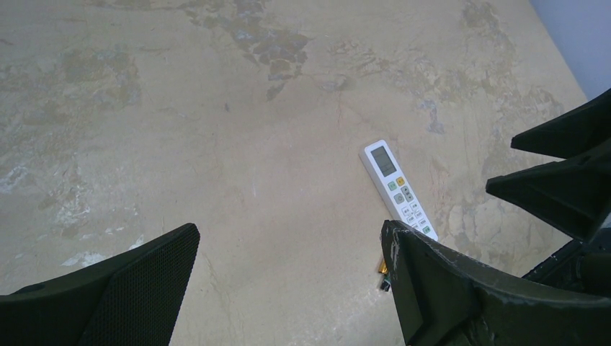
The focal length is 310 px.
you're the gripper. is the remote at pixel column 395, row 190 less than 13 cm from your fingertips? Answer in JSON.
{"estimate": false}
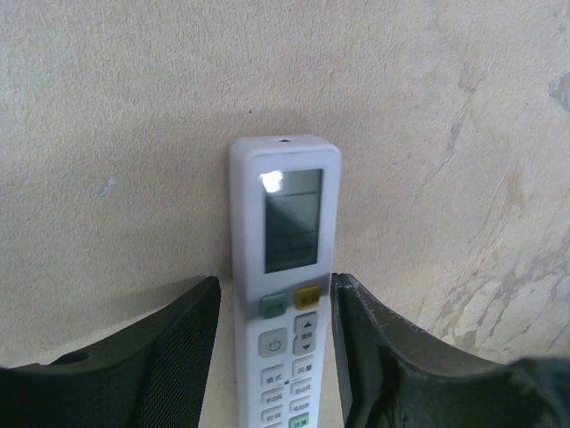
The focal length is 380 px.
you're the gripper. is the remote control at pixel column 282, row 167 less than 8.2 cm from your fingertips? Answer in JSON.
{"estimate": true}
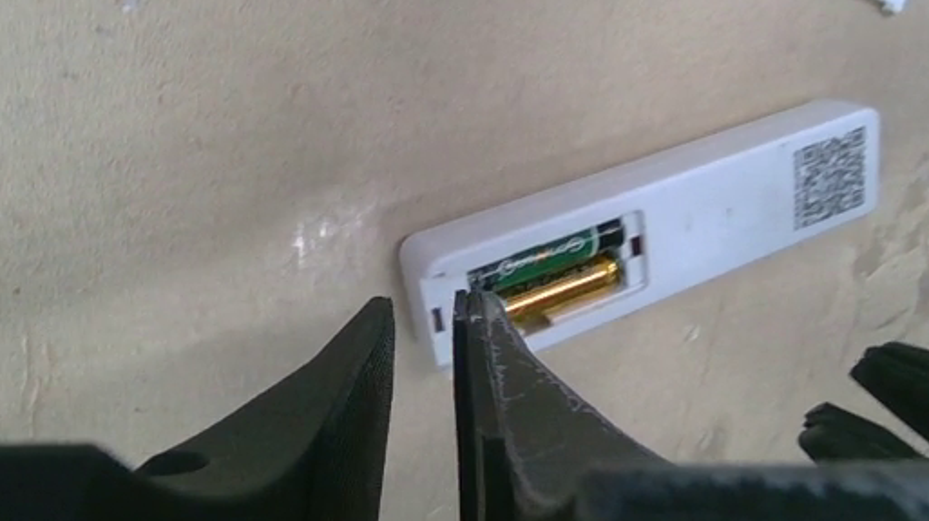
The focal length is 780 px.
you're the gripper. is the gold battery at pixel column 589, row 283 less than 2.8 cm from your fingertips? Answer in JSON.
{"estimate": false}
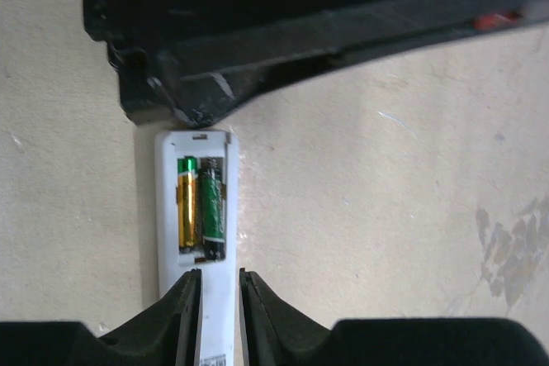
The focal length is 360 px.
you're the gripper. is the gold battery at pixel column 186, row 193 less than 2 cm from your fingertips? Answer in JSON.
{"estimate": false}
